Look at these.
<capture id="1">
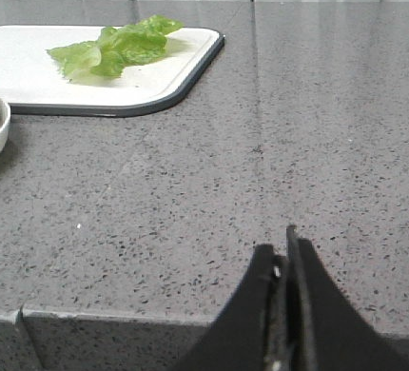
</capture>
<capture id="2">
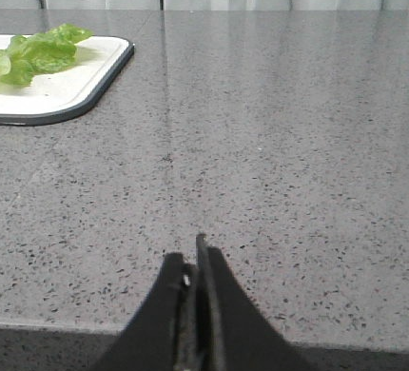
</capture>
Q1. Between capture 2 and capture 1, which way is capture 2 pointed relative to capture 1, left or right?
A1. right

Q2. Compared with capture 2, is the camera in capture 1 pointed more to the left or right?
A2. left

